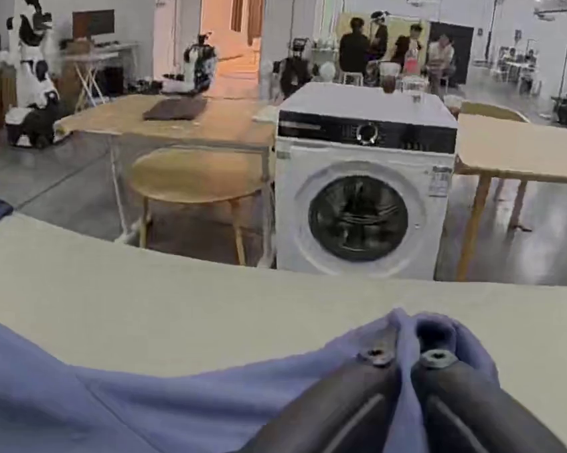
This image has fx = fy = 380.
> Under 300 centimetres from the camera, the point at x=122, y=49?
nope
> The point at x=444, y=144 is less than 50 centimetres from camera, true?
nope
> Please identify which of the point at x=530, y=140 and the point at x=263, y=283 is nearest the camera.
the point at x=263, y=283
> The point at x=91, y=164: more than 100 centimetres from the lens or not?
yep
